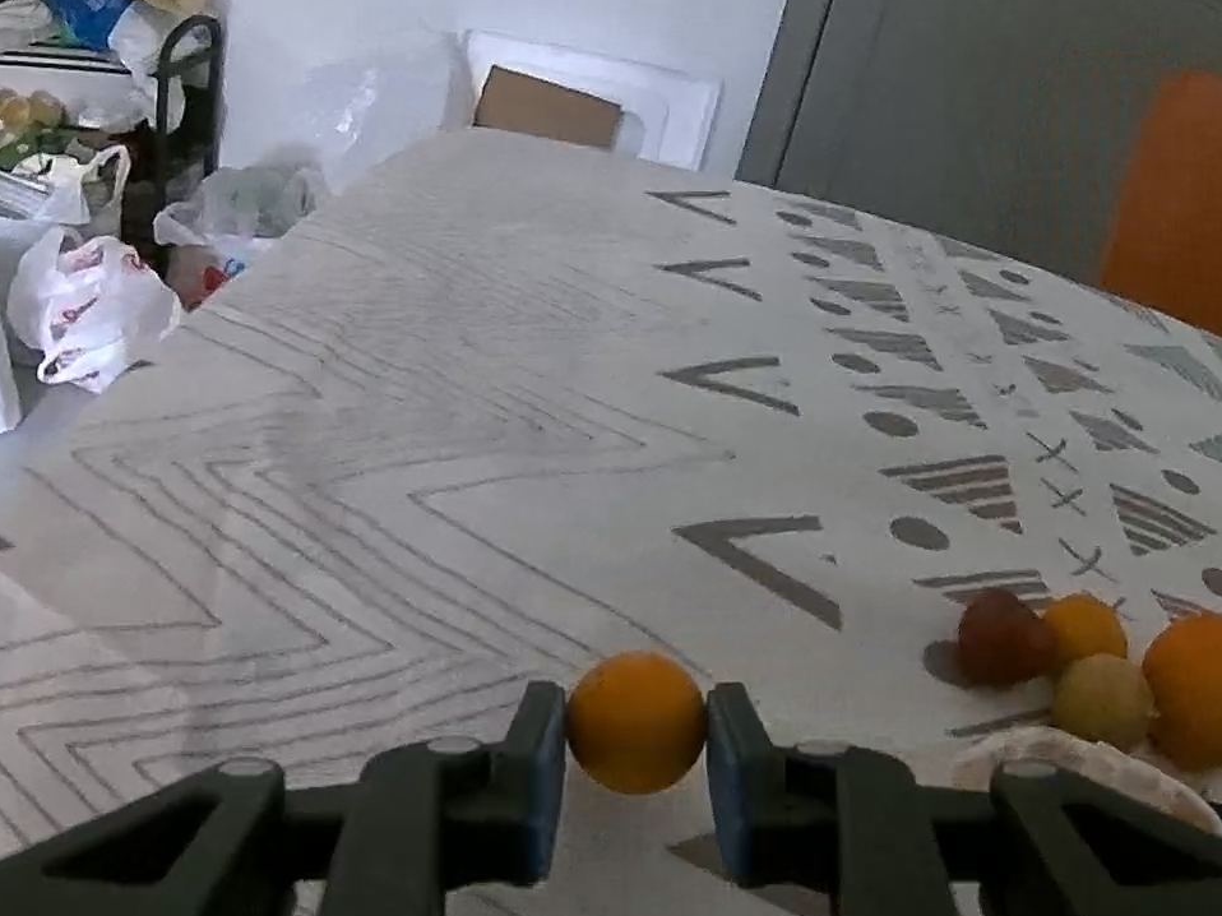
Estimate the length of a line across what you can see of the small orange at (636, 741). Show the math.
Real size ≈ 2.3 cm
Edge pixels: (636, 651), (636, 795)
Size in pixels = 795 - 651 = 144 px
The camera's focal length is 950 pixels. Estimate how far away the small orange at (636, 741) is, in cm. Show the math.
Depth = focal length · real size / size in pixels = 950 · 2.3 / 144 = 15.2 cm
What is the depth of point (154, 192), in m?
1.50
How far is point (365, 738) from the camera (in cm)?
17.2
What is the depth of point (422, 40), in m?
1.43
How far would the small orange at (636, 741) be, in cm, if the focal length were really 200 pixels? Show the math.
Depth = focal length · real size / size in pixels = 200 · 2.3 / 144 = 3.2 cm
